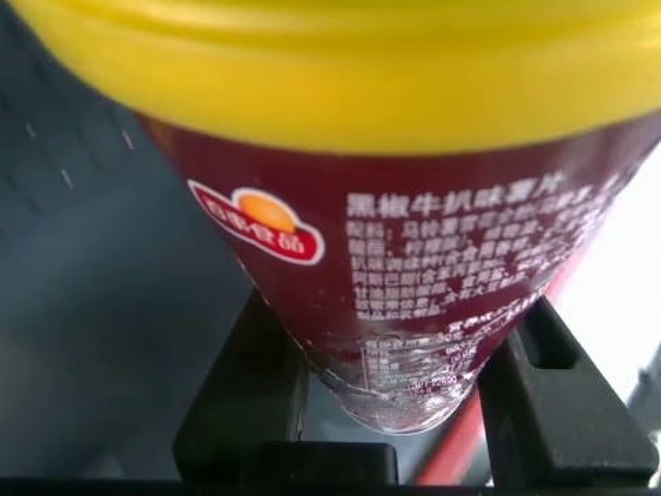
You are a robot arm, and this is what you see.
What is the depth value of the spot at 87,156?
29.4 cm
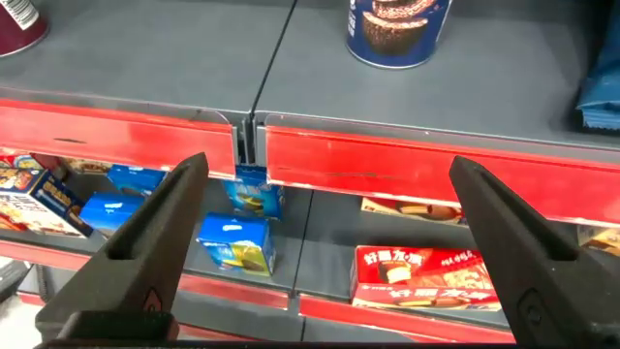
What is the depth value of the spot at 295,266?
52.7 cm
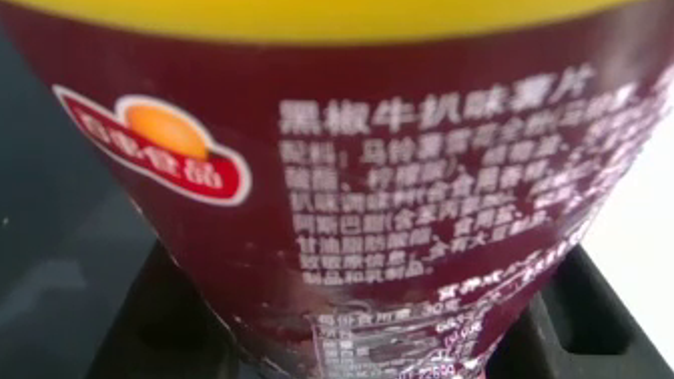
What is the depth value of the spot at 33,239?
21.8 cm
